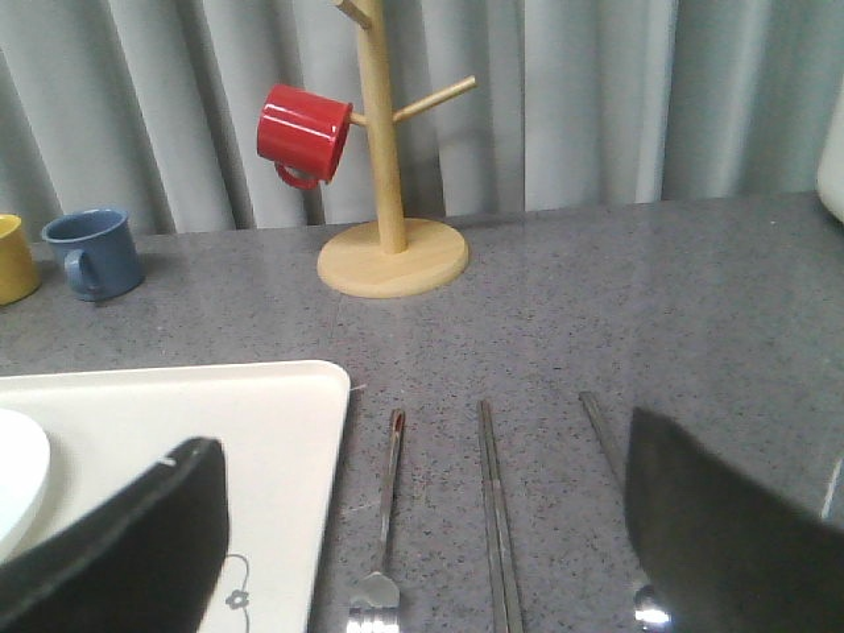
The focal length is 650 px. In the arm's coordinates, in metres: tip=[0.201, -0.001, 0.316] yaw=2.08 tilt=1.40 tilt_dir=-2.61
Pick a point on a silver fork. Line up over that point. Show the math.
Silver fork: pixel (373, 605)
Going straight down, the gripper lands: below the picture
Offset right in the picture: about -0.053 m
Offset up in the picture: about 0.120 m
Picture right, in the arm's axes = (cos(yaw), sin(yaw)) = (cos(2.08), sin(2.08)) = (-0.487, 0.873)
Picture up, in the arm's axes = (-sin(yaw), cos(yaw)) = (-0.873, -0.487)
Move = offset right * picture right + offset up * picture up = -0.053 * (-0.487, 0.873) + 0.120 * (-0.873, -0.487) = (-0.079, -0.105) m
New position = tip + move = (0.201, -0.001) + (-0.079, -0.105) = (0.122, -0.106) m
Length of the move = sqrt((-0.079)^2 + (-0.105)^2) = 0.131 m
Lined up before moving (within 0.02 m)? 0.131 >= 0.02, so no
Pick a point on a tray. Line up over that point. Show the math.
Tray: pixel (277, 414)
Going straight down, the gripper lands: below the picture
Offset right in the picture: about -0.129 m
Offset up in the picture: about 0.266 m
Picture right, in the arm's axes = (cos(yaw), sin(yaw)) = (cos(2.08), sin(2.08)) = (-0.487, 0.873)
Picture up, in the arm's axes = (-sin(yaw), cos(yaw)) = (-0.873, -0.487)
Move = offset right * picture right + offset up * picture up = -0.129 * (-0.487, 0.873) + 0.266 * (-0.873, -0.487) = (-0.169, -0.242) m
New position = tip + move = (0.201, -0.001) + (-0.169, -0.242) = (0.032, -0.243) m
Length of the move = sqrt((-0.169)^2 + (-0.242)^2) = 0.295 m
Lined up before moving (within 0.02 m)? 0.295 >= 0.02, so no
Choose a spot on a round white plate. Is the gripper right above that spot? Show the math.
Round white plate: pixel (24, 447)
Going straight down, the gripper lands: below the picture
Offset right in the picture: about -0.285 m
Offset up in the picture: about 0.234 m
Picture right, in the arm's axes = (cos(yaw), sin(yaw)) = (cos(2.08), sin(2.08)) = (-0.487, 0.873)
Picture up, in the arm's axes = (-sin(yaw), cos(yaw)) = (-0.873, -0.487)
Move = offset right * picture right + offset up * picture up = -0.285 * (-0.487, 0.873) + 0.234 * (-0.873, -0.487) = (-0.065, -0.363) m
New position = tip + move = (0.201, -0.001) + (-0.065, -0.363) = (0.136, -0.364) m
Length of the move = sqrt((-0.065)^2 + (-0.363)^2) = 0.369 m
Lined up (within 0.02 m)? 0.369 >= 0.02, so no
